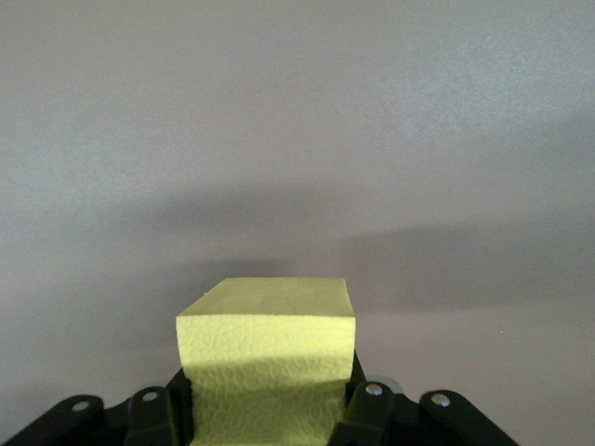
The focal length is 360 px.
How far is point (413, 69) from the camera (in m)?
0.245
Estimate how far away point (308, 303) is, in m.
0.135
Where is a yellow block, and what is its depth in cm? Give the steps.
Pixel: (265, 344)
Edge pixels: (181, 361), (351, 361)
Size in the image = 351 − 181 = 170 px
Actual size ≈ 5.9 cm
Depth = focal length × actual size / size in the image = 360 × 5.9 / 170 = 12.5 cm
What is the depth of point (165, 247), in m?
0.290
